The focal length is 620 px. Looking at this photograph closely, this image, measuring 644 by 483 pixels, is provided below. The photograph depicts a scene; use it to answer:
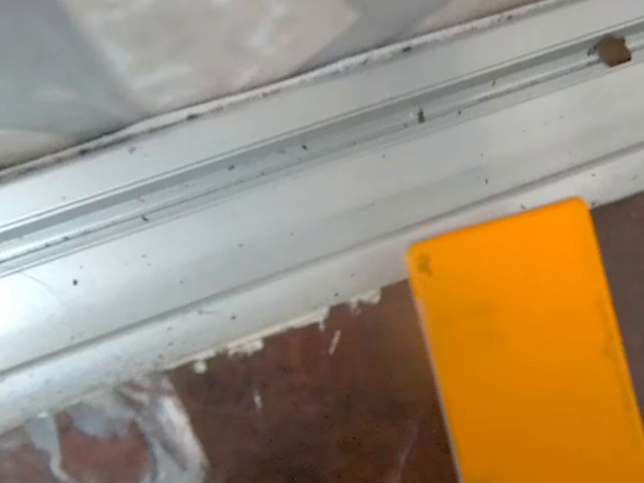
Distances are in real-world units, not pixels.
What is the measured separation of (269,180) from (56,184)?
47mm

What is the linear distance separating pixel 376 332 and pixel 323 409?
0.57 inches

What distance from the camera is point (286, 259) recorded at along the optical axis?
0.490 ft

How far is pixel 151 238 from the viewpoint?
154mm

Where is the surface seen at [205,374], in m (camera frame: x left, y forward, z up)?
(0.017, 0.108, -0.020)

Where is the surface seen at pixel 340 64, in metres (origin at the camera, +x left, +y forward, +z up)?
(-0.006, 0.152, 0.040)

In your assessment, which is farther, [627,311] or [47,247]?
[47,247]

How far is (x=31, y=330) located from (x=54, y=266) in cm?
1.4

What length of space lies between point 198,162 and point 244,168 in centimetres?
1.0

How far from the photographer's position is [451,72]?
0.489 ft

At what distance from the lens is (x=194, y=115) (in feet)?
0.511

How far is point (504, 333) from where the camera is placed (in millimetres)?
88

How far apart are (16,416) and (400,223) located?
80 mm

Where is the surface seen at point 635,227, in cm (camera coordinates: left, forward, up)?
(-5.5, 10.1, 0.2)

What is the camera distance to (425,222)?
5.69 inches

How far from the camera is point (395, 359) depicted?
0.343 ft

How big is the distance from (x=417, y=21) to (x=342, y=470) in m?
0.094

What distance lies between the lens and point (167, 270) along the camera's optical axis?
0.153 meters

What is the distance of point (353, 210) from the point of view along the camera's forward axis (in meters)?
0.149
